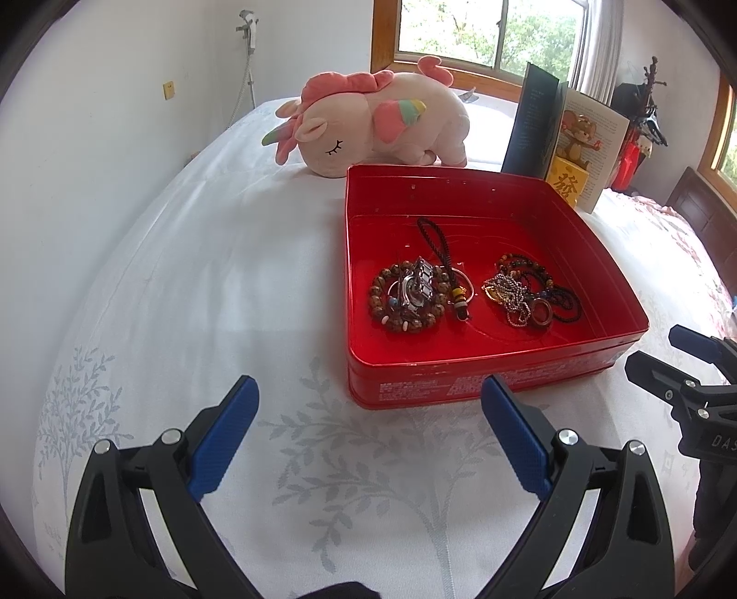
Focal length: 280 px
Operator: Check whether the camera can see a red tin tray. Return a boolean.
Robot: true
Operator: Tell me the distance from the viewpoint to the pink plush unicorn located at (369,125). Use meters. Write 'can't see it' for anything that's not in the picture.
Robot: 0.321
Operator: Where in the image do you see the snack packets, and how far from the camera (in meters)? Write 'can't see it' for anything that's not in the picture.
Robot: can't see it
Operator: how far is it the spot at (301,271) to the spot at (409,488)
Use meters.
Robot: 0.209
